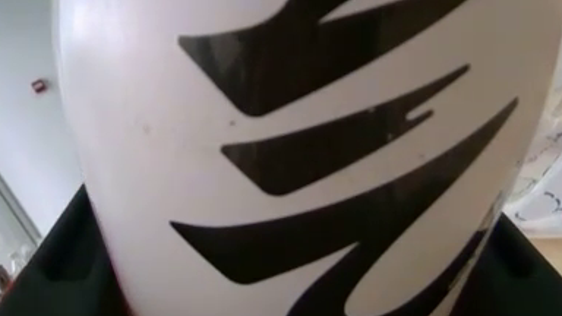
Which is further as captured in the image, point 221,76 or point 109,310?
point 109,310

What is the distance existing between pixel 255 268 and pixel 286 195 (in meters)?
0.013

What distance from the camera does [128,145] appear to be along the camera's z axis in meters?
0.061

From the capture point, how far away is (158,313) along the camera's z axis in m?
0.078

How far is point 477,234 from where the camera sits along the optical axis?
0.238 ft

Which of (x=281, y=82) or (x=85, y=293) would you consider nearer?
(x=281, y=82)

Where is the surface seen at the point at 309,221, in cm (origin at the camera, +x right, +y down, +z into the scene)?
(0.4, 0.8, 6.4)

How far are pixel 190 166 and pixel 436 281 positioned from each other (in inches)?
1.63

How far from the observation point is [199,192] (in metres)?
0.062

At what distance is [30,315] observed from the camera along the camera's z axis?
0.070m

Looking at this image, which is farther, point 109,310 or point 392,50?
point 109,310

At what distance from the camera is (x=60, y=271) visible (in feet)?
0.263

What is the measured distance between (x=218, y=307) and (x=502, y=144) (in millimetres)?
46

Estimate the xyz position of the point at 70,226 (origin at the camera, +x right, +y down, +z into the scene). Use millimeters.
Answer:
(-40, 13, 87)

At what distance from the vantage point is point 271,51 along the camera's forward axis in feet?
0.175

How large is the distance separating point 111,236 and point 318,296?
0.109ft

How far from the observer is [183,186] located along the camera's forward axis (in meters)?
0.062

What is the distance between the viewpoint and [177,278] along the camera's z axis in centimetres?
7.1

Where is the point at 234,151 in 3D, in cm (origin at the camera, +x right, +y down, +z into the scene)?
(-0.6, -0.1, 5.9)

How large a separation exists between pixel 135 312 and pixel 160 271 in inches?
0.69
